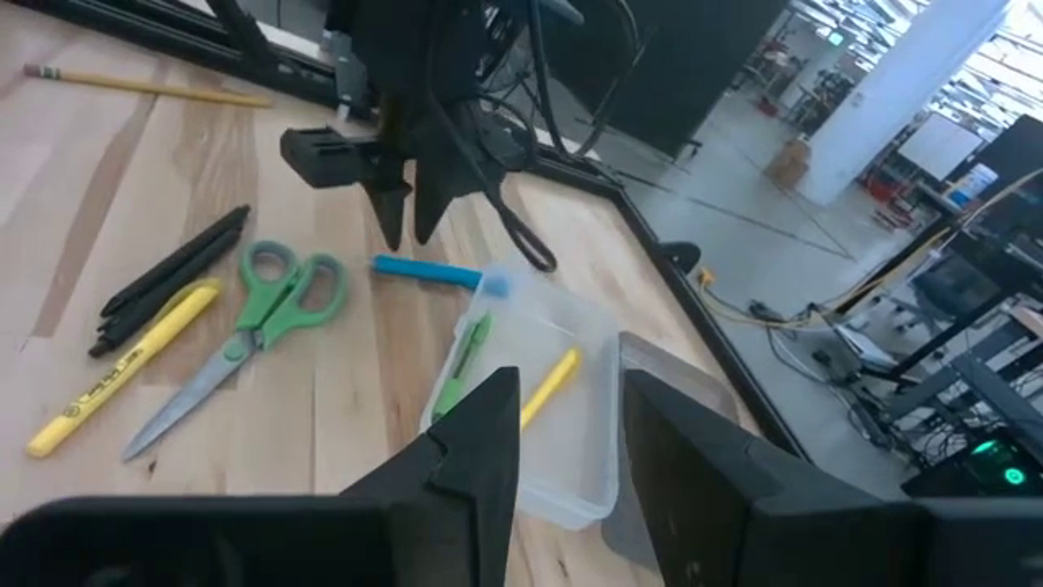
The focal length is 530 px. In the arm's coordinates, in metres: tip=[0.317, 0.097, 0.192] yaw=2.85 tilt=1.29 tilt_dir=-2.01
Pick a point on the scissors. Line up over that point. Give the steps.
Scissors: at (272, 315)
Going straight down, the gripper lands: below the image
Error right in the image ≈ -0.088 m
Error up in the image ≈ 0.191 m
Image right, in the arm's axes = (cos(yaw), sin(yaw)) = (cos(2.85), sin(2.85)) = (-0.958, 0.287)
Image up, in the arm's axes = (-sin(yaw), cos(yaw)) = (-0.287, -0.958)
Move = error right * image right + error up * image up = -0.088 * (-0.958, 0.287) + 0.191 * (-0.287, -0.958) = (0.029, -0.208) m
Target = tip + move = (0.317, 0.097) + (0.029, -0.208) = (0.346, -0.111) m
Distance to move = sqrt(0.029^2 + (-0.208)^2) = 0.210 m
Lined up already (within 0.02 m)? 0.210 >= 0.02, so no
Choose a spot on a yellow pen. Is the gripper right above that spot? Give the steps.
Yellow pen: at (193, 299)
Going straight down, the gripper lands: below the image
Error right in the image ≈ -0.133 m
Error up in the image ≈ 0.178 m
Image right, in the arm's axes = (cos(yaw), sin(yaw)) = (cos(2.85), sin(2.85)) = (-0.958, 0.287)
Image up, in the arm's axes = (-sin(yaw), cos(yaw)) = (-0.287, -0.958)
Move = error right * image right + error up * image up = -0.133 * (-0.958, 0.287) + 0.178 * (-0.287, -0.958) = (0.076, -0.209) m
Target = tip + move = (0.317, 0.097) + (0.076, -0.209) = (0.393, -0.112) m
Distance to move = sqrt(0.076^2 + (-0.209)^2) = 0.222 m
Lined up (within 0.02 m)? 0.222 >= 0.02, so no
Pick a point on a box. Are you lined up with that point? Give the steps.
Box: at (548, 320)
Going straight down, the gripper lands: below the image
Error right in the image ≈ 0.125 m
Error up in the image ≈ 0.301 m
Image right, in the arm's axes = (cos(yaw), sin(yaw)) = (cos(2.85), sin(2.85)) = (-0.958, 0.287)
Image up, in the arm's axes = (-sin(yaw), cos(yaw)) = (-0.287, -0.958)
Move = error right * image right + error up * image up = 0.125 * (-0.958, 0.287) + 0.301 * (-0.287, -0.958) = (-0.206, -0.252) m
Target = tip + move = (0.317, 0.097) + (-0.206, -0.252) = (0.111, -0.155) m
Distance to move = sqrt((-0.206)^2 + (-0.252)^2) = 0.325 m
Lined up (within 0.02 m)? 0.325 >= 0.02, so no
